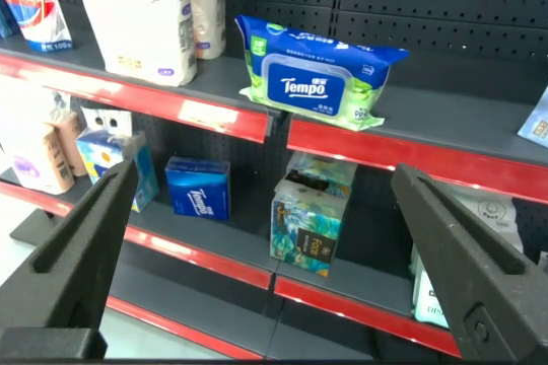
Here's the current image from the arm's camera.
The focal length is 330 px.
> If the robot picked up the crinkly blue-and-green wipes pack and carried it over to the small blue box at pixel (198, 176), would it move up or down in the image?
down
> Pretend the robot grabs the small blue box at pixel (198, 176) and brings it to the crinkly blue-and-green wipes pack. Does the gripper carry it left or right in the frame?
right
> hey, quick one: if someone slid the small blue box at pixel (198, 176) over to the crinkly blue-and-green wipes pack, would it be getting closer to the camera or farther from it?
closer
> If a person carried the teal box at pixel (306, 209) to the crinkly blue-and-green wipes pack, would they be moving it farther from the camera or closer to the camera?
closer
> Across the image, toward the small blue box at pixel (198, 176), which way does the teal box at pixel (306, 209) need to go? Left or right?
left
